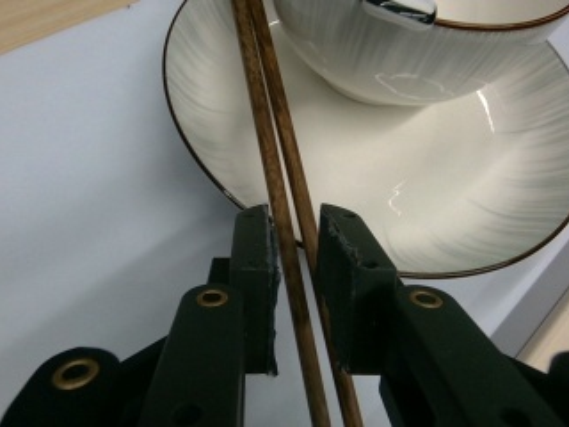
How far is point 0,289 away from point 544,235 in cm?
19.7

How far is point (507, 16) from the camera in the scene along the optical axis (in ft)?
0.523

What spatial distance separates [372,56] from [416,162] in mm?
68

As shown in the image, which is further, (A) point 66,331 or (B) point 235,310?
(A) point 66,331

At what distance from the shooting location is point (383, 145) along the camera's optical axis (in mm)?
184

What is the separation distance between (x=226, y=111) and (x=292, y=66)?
47 mm

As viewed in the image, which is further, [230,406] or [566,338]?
[566,338]

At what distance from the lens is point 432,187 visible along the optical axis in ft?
0.575

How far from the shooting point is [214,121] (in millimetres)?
163

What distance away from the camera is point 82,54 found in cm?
18.4

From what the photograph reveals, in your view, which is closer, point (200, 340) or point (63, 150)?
point (200, 340)

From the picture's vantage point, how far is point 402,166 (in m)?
0.181

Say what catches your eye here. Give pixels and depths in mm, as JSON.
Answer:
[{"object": "white ribbed saucer", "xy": [454, 178], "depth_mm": 177}]

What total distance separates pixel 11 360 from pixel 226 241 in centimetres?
8.5

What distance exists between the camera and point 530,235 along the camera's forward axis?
0.144 metres

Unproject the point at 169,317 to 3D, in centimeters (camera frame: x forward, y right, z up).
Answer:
(14.0, -4.3, -3.8)

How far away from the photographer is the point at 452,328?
64 millimetres

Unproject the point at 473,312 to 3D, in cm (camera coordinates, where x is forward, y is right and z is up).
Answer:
(15.9, 7.6, -4.0)
